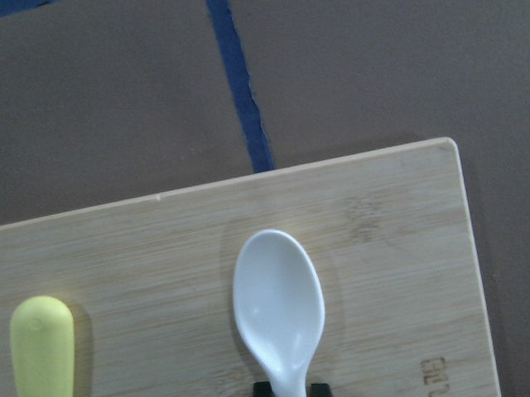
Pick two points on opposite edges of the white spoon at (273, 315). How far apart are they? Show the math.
True size: about 3.4 cm
Opposite edges: (235, 318), (325, 311)
Apparent size = sqrt((325 - 235)^2 + (318 - 311)^2) = 90 px
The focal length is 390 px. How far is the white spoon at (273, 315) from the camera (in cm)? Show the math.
Depth = focal length * true size / apparent size = 390 * 3.4 / 90 = 14.7 cm
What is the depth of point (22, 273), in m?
0.148
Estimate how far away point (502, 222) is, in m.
0.169
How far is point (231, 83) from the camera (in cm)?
16.5
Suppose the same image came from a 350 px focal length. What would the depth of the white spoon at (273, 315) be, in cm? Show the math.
Depth = focal length * true size / apparent size = 350 * 3.4 / 90 = 13.2 cm
